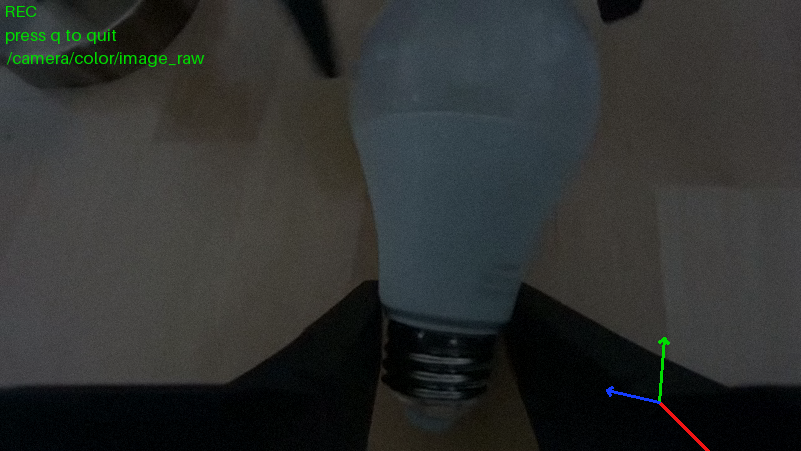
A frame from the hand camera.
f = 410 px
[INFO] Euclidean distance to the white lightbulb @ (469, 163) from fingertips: 44mm
